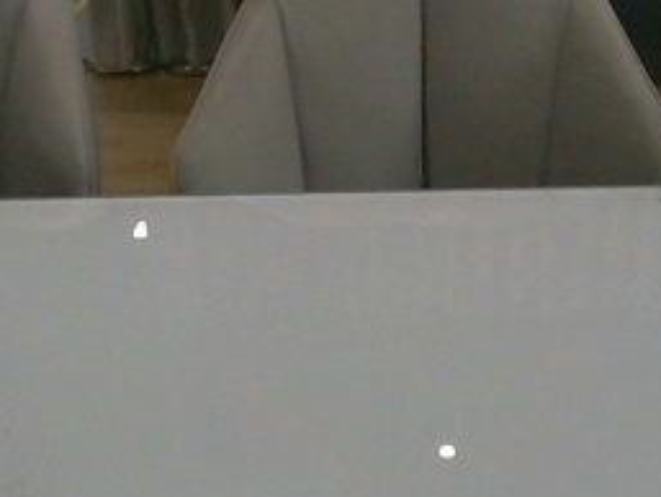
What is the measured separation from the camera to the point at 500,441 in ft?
1.81

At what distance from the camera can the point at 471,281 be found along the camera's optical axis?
728 millimetres

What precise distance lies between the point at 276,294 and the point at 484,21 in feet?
1.31

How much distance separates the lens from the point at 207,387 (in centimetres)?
61.2

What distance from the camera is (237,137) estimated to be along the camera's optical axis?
94.6cm

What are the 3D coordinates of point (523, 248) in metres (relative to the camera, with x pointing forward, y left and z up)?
(0.775, -0.147, -0.001)

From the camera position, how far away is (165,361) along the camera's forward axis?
642 mm

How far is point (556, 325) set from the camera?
666mm

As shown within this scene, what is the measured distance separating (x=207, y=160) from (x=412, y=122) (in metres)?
0.21

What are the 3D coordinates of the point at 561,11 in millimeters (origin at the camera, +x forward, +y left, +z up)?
(964, -215, 218)

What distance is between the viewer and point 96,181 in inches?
38.37

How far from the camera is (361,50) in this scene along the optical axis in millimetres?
989

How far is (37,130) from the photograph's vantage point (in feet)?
3.21

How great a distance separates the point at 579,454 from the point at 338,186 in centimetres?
50.6

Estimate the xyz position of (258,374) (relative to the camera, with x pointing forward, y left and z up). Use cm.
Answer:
(62.5, 4.3, -7.8)
